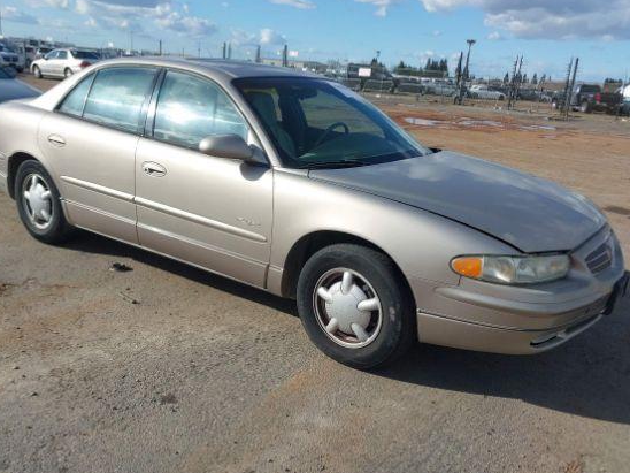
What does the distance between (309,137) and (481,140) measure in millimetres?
12041

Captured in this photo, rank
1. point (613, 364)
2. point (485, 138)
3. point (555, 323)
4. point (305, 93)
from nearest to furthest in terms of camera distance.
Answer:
point (555, 323), point (613, 364), point (305, 93), point (485, 138)

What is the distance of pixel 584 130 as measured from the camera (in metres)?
22.4

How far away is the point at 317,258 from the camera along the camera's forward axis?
3453 mm

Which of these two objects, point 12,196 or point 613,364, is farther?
point 12,196

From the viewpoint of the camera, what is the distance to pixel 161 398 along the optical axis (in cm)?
306

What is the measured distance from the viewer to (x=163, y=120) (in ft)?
13.7

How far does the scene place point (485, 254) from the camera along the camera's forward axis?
9.91 feet

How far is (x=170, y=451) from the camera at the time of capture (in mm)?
2663

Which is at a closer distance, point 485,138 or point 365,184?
point 365,184

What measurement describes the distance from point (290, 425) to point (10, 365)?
5.05 ft

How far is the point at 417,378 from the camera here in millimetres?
3434

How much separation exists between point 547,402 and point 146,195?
9.09 ft

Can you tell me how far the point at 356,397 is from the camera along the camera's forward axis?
319cm

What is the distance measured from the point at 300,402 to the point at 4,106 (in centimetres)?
384

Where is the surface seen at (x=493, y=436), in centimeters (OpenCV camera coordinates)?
(84, 94, 293)

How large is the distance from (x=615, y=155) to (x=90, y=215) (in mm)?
13060

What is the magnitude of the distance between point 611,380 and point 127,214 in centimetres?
325

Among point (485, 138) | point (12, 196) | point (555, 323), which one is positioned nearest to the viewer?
point (555, 323)

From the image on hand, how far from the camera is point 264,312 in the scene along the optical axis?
4143 millimetres

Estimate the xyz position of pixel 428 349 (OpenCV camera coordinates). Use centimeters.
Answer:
(69, 68, 379)

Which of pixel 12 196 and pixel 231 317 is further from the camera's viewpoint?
pixel 12 196

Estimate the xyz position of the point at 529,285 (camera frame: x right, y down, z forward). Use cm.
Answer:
(104, 24, 304)
